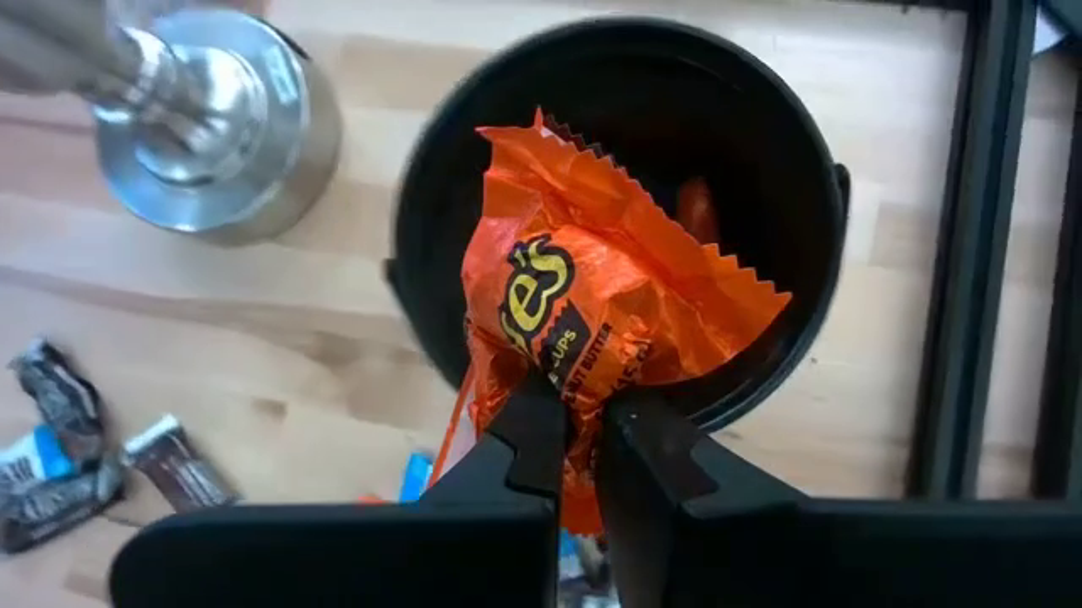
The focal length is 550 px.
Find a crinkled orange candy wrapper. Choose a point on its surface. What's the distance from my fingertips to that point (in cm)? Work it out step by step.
Where the fingertips would meet: pixel (591, 395), depth ~ 10.9 cm
Crinkled orange candy wrapper: pixel (611, 303), depth ~ 8.8 cm
Forward = object depth - fingertip depth = 8.8 - 10.9 = -2.1 cm
Right of the fingertips ~ 0.1 cm
Down from the fingertips ~ -1.8 cm
Total distance = sqrt(forward**2 + right**2 + down**2) = sqrt((-2.1)**2 + 0.1**2 + (-1.8)**2) = 2.8 cm
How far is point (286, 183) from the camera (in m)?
0.291
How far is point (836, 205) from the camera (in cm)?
17.2
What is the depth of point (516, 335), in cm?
9.5
